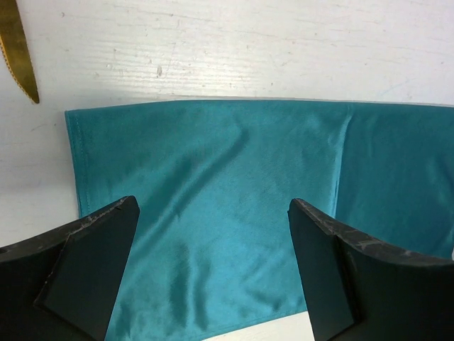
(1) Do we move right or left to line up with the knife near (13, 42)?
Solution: Left
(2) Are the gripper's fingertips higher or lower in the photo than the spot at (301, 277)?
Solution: Higher
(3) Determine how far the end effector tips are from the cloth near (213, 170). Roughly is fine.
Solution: 10 centimeters
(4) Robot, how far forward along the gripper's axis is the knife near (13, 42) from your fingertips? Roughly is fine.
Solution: 9 centimeters
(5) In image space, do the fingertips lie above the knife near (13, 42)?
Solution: No
